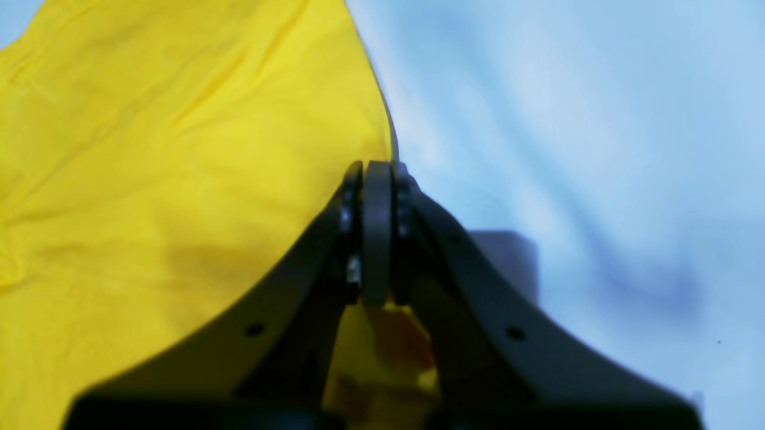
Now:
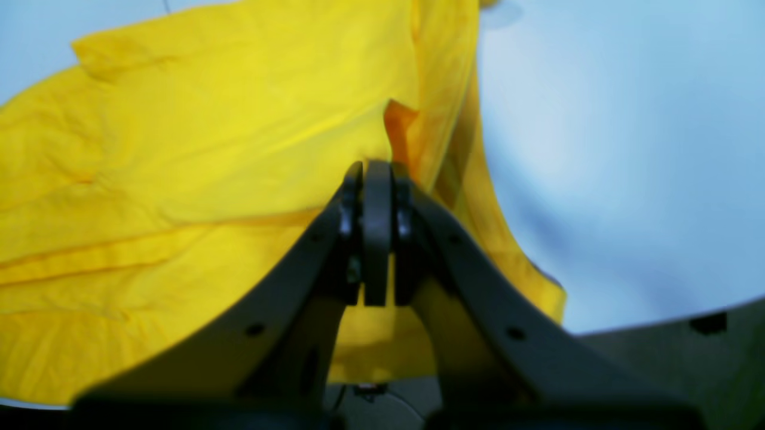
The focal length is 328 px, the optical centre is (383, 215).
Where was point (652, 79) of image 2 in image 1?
out of view
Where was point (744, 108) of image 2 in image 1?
out of view
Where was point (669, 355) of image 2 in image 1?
out of view
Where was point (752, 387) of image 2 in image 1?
out of view
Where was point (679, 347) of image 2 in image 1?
out of view
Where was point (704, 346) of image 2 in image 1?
out of view
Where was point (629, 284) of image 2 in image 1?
out of view
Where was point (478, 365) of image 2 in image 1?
on the gripper
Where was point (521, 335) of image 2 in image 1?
on the gripper
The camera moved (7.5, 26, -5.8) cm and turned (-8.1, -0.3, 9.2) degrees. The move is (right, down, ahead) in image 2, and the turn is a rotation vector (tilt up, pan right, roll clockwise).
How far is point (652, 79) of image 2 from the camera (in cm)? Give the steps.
Same point in image 1: out of view, so can't triangulate
Estimated depth ≈ 18.1 cm
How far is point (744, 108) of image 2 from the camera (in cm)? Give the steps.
Same point in image 1: out of view, so can't triangulate
Estimated depth ≈ 17.7 cm
